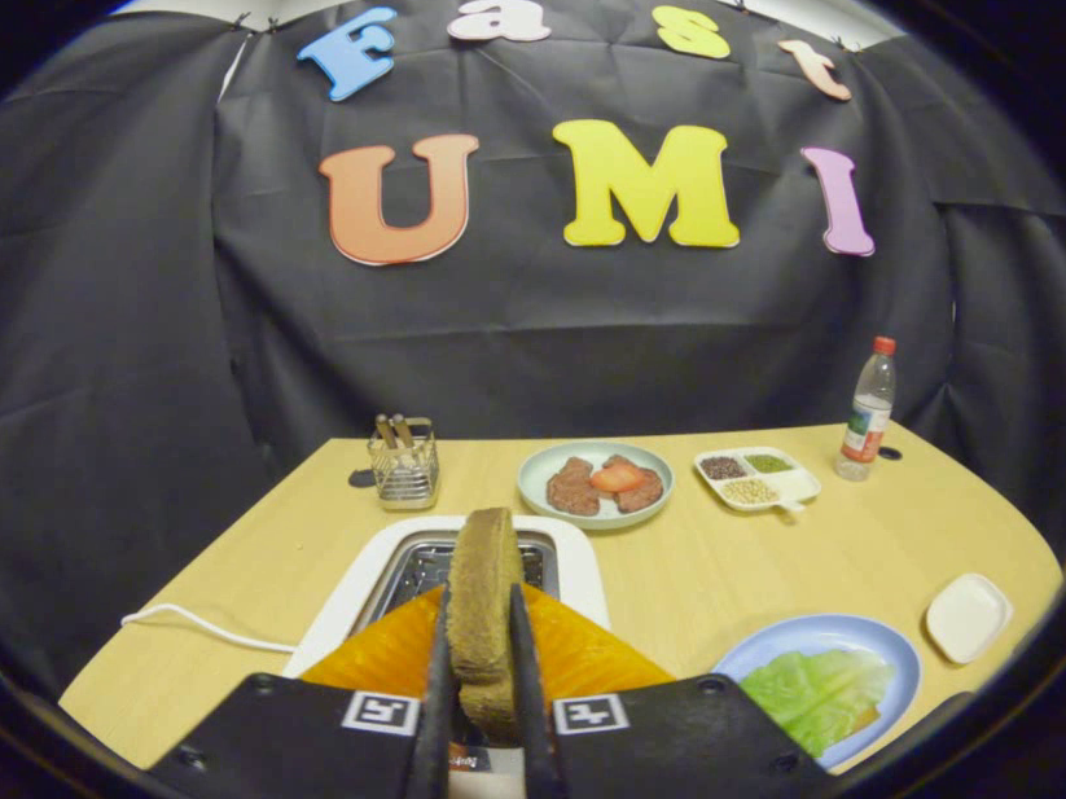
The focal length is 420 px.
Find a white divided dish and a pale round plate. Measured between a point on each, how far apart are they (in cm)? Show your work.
White divided dish: pixel (797, 487), depth: about 44.7 cm
Pale round plate: pixel (596, 451), depth: about 61.7 cm
Offset across the image: about 25.9 cm
Depth offset = 61.7 - 44.7 = 17.0 cm
Total distance = sqrt(offset across the image^2 + depth offset^2) = sqrt(25.9^2 + 17.0^2) = 31.0 cm
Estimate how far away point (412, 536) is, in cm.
22.4
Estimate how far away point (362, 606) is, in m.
0.157
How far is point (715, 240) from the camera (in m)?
0.693
